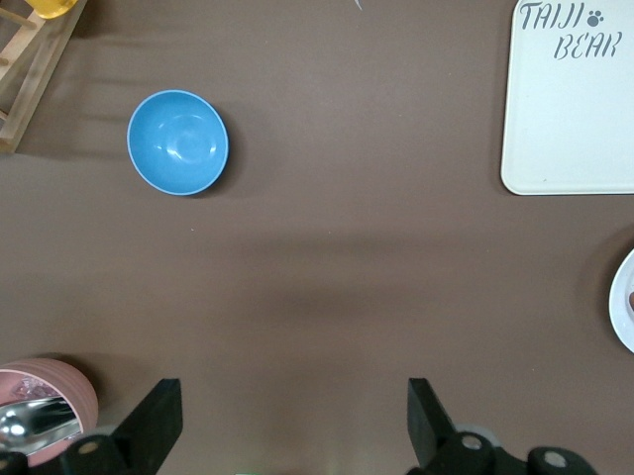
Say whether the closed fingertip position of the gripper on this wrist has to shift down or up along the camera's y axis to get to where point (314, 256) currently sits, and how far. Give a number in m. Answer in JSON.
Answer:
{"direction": "up", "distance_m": 0.040}

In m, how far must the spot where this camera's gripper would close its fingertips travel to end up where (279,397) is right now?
0.504

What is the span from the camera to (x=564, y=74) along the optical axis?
50.3cm

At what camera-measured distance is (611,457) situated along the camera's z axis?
621 mm

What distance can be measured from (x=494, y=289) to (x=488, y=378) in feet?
0.486

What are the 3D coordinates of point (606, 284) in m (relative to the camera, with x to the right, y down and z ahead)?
(0.424, 0.063, 0.563)

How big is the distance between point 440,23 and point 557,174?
26.1 centimetres

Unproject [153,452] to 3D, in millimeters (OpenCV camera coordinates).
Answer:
(-55, 69, 125)

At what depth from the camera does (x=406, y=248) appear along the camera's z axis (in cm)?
56.5

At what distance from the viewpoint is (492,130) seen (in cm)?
52.5

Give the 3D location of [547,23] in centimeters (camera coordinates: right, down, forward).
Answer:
(29.3, -28.3, 49.1)

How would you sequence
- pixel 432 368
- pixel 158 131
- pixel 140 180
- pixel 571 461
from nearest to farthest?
pixel 571 461, pixel 158 131, pixel 140 180, pixel 432 368

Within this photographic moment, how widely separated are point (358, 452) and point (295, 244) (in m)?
0.371

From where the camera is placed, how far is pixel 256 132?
539mm

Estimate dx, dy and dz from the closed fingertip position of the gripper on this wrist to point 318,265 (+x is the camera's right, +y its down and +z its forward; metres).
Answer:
(0.008, -0.027, 0.413)

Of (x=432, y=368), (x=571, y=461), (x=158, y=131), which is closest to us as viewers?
(x=571, y=461)

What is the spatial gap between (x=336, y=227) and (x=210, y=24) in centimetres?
32.5

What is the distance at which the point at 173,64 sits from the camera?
0.525 m

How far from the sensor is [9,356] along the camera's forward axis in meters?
0.636

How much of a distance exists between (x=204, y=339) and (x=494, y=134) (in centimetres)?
53.1

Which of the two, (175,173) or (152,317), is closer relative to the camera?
(175,173)

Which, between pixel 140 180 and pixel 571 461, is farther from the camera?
pixel 140 180

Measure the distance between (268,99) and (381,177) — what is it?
7.52 inches

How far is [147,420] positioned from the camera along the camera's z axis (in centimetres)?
12.1

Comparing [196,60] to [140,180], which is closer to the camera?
[196,60]

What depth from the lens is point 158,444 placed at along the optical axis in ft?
0.422

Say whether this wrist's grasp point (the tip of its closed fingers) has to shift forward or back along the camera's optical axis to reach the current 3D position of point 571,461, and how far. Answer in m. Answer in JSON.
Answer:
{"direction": "back", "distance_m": 0.072}
